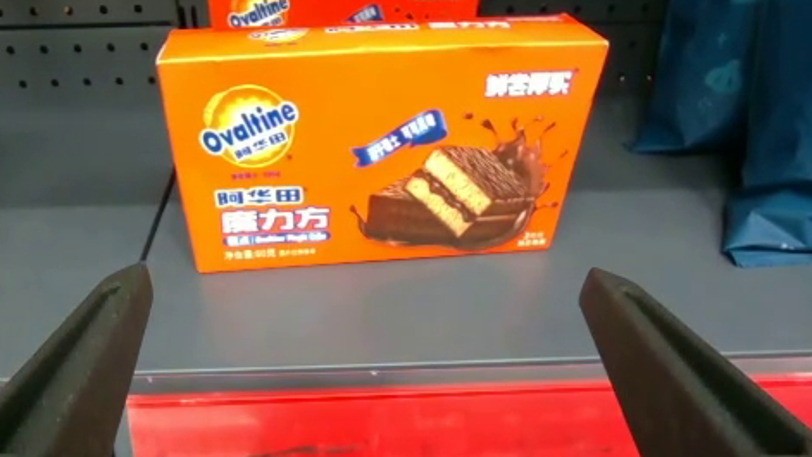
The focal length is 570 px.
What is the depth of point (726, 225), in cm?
29.3
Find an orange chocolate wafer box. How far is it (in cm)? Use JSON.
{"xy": [376, 138], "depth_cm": 23.9}
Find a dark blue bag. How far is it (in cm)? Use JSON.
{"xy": [799, 130], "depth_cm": 26.9}
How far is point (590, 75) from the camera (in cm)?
22.8
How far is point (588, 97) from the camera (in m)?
0.23
